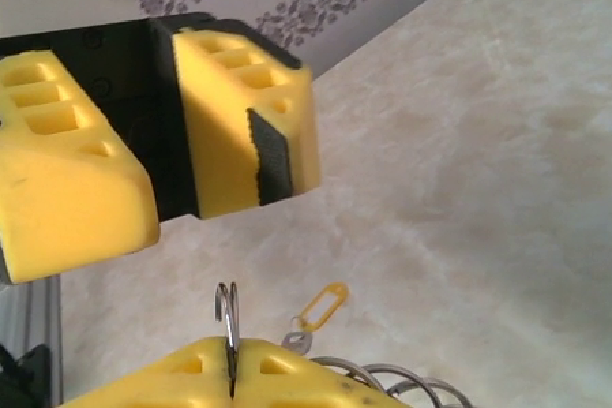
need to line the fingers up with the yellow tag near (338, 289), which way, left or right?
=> Right.
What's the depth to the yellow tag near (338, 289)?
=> 42 cm.
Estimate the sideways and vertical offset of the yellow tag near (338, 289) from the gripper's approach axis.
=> 8 cm to the right / 20 cm down.
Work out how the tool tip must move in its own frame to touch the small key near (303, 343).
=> 5 cm to the right / 22 cm down / 24 cm forward.
